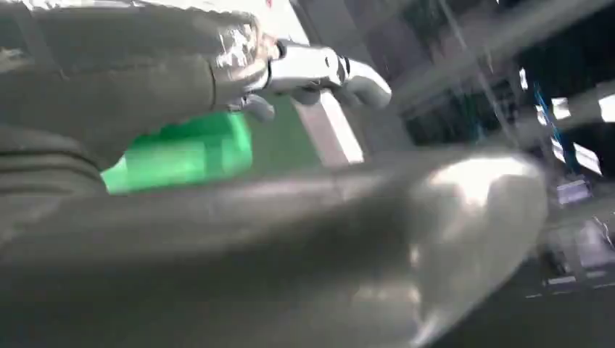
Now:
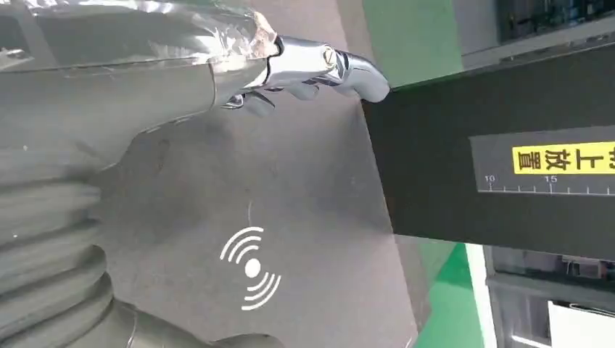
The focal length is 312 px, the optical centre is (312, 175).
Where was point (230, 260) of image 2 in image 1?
out of view
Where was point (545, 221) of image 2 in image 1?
out of view
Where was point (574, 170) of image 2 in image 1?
out of view
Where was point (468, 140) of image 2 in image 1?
out of view
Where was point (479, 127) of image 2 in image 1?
out of view
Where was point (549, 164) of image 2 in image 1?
out of view
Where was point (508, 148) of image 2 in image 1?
out of view
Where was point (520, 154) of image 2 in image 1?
out of view
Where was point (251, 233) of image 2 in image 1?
out of view
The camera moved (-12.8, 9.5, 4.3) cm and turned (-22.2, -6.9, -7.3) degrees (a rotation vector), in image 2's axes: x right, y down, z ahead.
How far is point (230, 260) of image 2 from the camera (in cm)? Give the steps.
In image 1: out of view, so can't triangulate
Depth ≈ 18.3 cm
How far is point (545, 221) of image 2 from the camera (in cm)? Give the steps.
In image 1: out of view, so can't triangulate
Depth ≈ 22.1 cm
